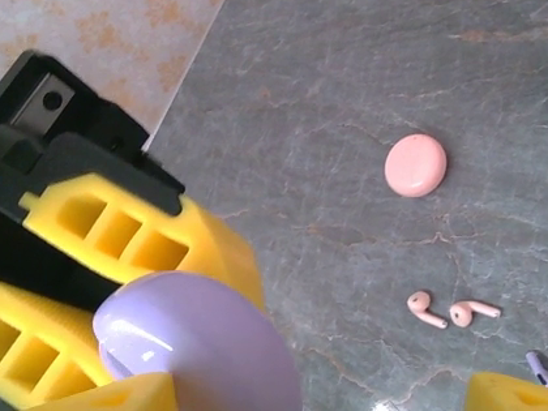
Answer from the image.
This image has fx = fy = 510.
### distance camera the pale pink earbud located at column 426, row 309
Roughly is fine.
Roughly 36 centimetres from the viewpoint.

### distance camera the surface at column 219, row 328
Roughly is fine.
Roughly 10 centimetres from the viewpoint.

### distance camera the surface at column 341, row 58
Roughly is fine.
Roughly 49 centimetres from the viewpoint.

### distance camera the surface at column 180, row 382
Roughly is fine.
Roughly 10 centimetres from the viewpoint.

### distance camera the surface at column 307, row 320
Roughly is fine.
Roughly 44 centimetres from the viewpoint.

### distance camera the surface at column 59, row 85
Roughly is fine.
Roughly 16 centimetres from the viewpoint.

